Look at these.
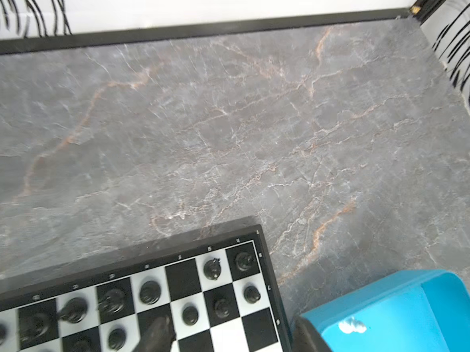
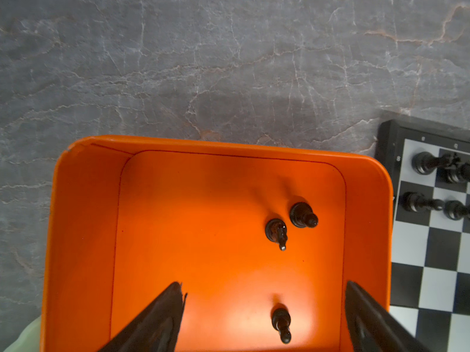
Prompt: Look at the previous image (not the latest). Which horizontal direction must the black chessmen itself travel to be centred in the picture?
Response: right

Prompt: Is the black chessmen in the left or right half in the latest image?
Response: right

